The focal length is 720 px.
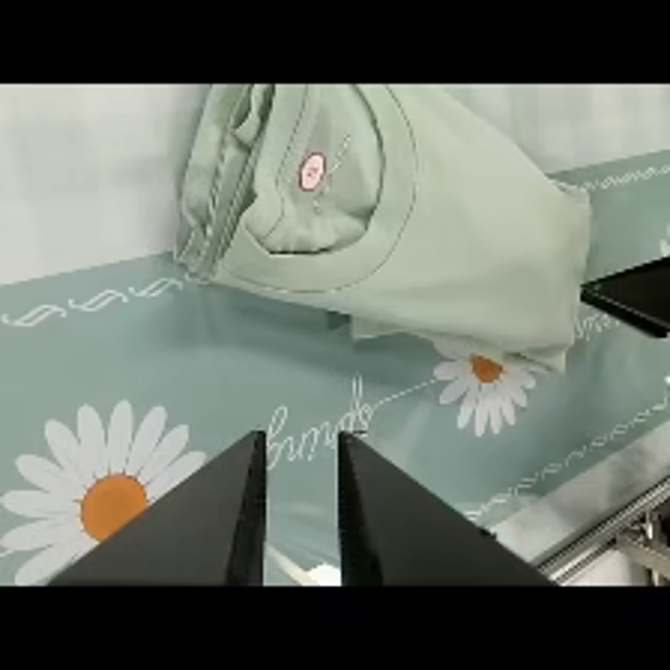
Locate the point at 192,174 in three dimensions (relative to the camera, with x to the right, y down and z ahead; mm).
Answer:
(-70, -100, 420)

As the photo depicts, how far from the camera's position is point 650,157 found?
69.2 cm

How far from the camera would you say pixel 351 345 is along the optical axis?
487 millimetres

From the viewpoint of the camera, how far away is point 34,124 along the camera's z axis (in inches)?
14.52

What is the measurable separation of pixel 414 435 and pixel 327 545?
0.104 metres

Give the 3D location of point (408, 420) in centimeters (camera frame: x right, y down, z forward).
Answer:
(6.9, 5.3, 51.7)

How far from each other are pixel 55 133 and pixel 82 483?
185mm

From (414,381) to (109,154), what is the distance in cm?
26.0

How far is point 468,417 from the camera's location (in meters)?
0.553

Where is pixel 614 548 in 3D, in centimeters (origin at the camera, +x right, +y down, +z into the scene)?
(27.8, 18.6, 66.0)

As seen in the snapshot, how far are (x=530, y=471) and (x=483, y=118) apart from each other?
28.7cm

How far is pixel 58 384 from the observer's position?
0.376 metres

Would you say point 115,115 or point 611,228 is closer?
point 115,115

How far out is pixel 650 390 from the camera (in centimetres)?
69.7

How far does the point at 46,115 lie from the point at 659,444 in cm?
62.2

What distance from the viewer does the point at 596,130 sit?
64.3 centimetres

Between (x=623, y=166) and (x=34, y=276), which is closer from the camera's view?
(x=34, y=276)

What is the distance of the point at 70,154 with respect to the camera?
0.379m

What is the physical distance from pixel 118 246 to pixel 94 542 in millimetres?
161

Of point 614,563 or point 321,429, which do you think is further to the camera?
point 614,563

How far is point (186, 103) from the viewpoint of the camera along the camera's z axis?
417 mm
